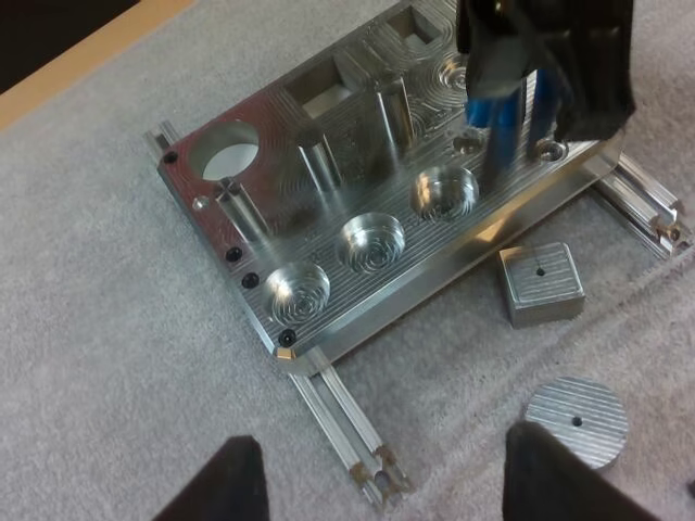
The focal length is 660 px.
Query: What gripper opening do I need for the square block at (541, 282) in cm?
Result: about 4.1 centimeters
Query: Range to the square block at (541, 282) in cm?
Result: about 37.8 centimeters
